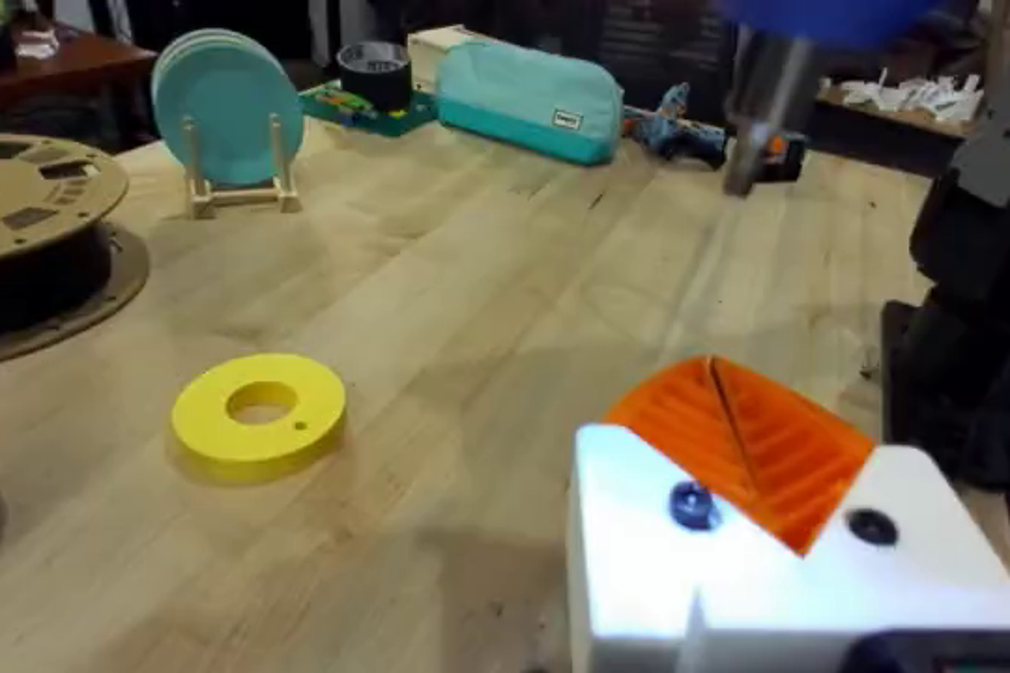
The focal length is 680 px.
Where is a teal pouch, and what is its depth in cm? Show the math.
Position in the image: (535, 100)
Endpoints: (439, 76), (620, 121)
Apparent size = √((620 − 439)² + (121 − 76)²) = 187 px
Real size ≈ 22.1 cm
Distance = focal length × real size / apparent size = 680 × 22.1 / 187 = 80.4 cm
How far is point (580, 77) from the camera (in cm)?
75.6
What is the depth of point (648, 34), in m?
1.158
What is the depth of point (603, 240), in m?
0.626
